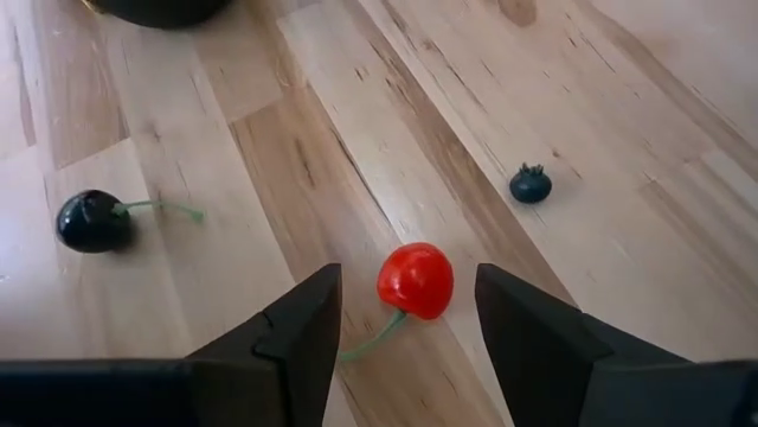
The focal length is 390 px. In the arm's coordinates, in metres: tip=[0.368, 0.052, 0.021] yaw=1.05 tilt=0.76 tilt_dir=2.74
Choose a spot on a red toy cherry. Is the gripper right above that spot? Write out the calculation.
Red toy cherry: at (415, 281)
Where the gripper would land: (419, 296)
Gap right in the image ~ 0.000 m
Gap up in the image ~ 0.004 m
Image right, in the arm's axes = (cos(yaw), sin(yaw)) = (cos(1.05), sin(1.05)) = (0.498, 0.867)
Image up, in the arm's axes = (-sin(yaw), cos(yaw)) = (-0.867, 0.498)
Move = gap right * image right + gap up * image up = 0.000 * (0.498, 0.867) + 0.004 * (-0.867, 0.498) = (-0.003, 0.002) m
New position = tip + move = (0.368, 0.052) + (-0.003, 0.002) = (0.365, 0.054) m
Distance to move = sqrt((-0.003)**2 + 0.002**2) = 0.004 m
Lined up (within 0.02 m)? 0.004 < 0.02, so yes
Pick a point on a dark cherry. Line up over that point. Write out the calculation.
Dark cherry: at (94, 222)
Where the gripper would land: (419, 296)
Gap right in the image ~ -0.125 m
Gap up in the image ~ 0.032 m
Image right, in the arm's axes = (cos(yaw), sin(yaw)) = (cos(1.05), sin(1.05)) = (0.498, 0.867)
Image up, in the arm's axes = (-sin(yaw), cos(yaw)) = (-0.867, 0.498)
Move = gap right * image right + gap up * image up = -0.125 * (0.498, 0.867) + 0.032 * (-0.867, 0.498) = (-0.090, -0.092) m
New position = tip + move = (0.368, 0.052) + (-0.090, -0.092) = (0.278, -0.040) m
Distance to move = sqrt((-0.090)**2 + (-0.092)**2) = 0.129 m
Lined up already (within 0.02 m)? 0.129 >= 0.02, so no
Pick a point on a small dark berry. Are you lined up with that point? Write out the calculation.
Small dark berry: at (532, 183)
Where the gripper would land: (419, 296)
Gap right in the image ~ 0.045 m
Gap up in the image ~ 0.043 m
Image right, in the arm's axes = (cos(yaw), sin(yaw)) = (cos(1.05), sin(1.05)) = (0.498, 0.867)
Image up, in the arm's axes = (-sin(yaw), cos(yaw)) = (-0.867, 0.498)
Move = gap right * image right + gap up * image up = 0.045 * (0.498, 0.867) + 0.043 * (-0.867, 0.498) = (-0.015, 0.060) m
New position = tip + move = (0.368, 0.052) + (-0.015, 0.060) = (0.353, 0.112) m
Distance to move = sqrt((-0.015)**2 + 0.060**2) = 0.062 m
Lined up (within 0.02 m)? 0.062 >= 0.02, so no
